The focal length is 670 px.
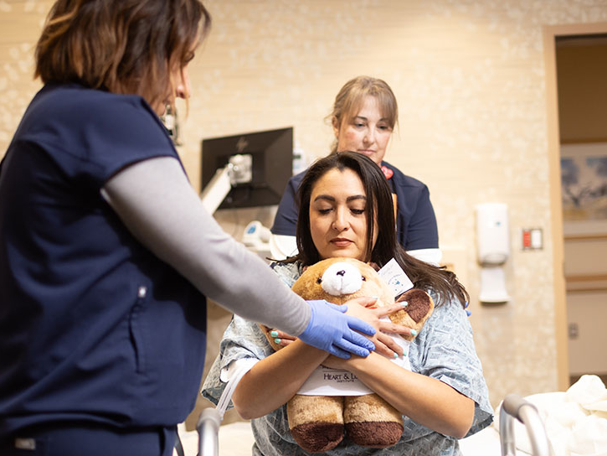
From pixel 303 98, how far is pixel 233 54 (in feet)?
1.62

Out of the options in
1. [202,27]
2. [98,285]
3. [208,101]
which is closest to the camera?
[98,285]

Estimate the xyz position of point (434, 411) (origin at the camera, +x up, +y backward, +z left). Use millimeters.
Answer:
(-350, -1285, -251)

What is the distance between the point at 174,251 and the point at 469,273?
3.30 meters

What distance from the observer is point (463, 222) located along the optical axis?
155 inches

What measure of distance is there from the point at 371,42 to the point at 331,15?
288 mm

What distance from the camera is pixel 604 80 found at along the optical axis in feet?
19.0

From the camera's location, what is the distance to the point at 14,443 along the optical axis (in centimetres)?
84

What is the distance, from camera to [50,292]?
32.5 inches

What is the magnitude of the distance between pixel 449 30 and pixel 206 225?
3.47 metres

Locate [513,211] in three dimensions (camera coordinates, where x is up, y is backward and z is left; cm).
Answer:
(10, -396, -124)

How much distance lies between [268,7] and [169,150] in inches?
132

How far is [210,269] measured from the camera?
87cm

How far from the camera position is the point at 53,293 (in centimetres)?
83

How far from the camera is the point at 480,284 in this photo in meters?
3.92

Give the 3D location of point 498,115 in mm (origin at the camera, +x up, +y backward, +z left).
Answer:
(663, -3962, -1148)

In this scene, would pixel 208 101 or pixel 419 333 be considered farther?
pixel 208 101

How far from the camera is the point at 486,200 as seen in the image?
156 inches

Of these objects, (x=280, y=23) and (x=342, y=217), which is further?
(x=280, y=23)

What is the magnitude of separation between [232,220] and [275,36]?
3.69 feet

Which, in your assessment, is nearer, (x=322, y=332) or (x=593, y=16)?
(x=322, y=332)

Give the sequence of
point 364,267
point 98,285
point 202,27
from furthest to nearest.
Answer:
point 364,267, point 202,27, point 98,285

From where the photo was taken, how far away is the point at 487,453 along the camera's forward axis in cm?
199
